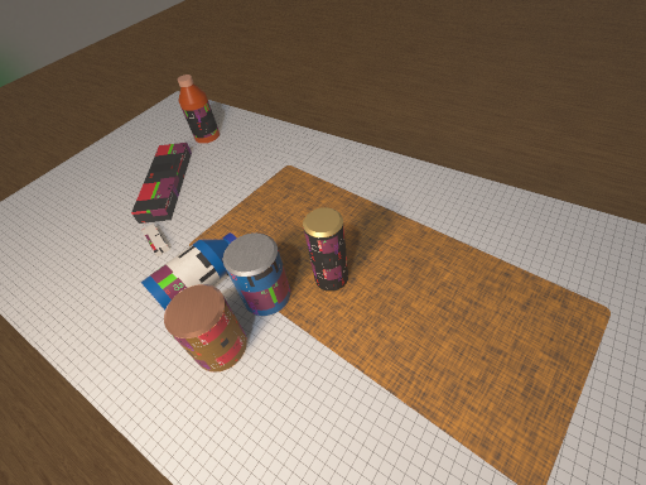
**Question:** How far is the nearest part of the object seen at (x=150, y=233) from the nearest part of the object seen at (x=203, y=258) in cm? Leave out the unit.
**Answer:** 8

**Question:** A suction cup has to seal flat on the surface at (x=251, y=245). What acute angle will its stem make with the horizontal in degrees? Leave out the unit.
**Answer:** 90

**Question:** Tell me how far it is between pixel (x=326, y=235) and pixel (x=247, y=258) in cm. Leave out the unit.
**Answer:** 11

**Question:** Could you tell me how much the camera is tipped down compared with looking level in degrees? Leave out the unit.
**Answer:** 49

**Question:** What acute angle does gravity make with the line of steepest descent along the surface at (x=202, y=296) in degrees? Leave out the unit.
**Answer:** 90

